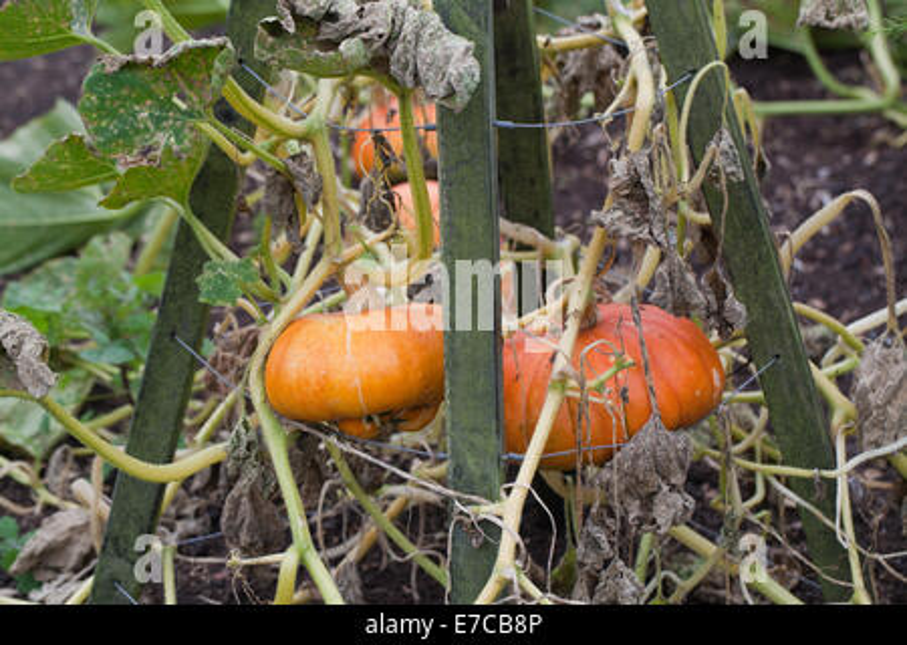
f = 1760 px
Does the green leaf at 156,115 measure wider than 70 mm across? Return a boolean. true
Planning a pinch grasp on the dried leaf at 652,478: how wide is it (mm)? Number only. 70
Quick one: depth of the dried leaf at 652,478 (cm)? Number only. 153
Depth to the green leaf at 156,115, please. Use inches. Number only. 60
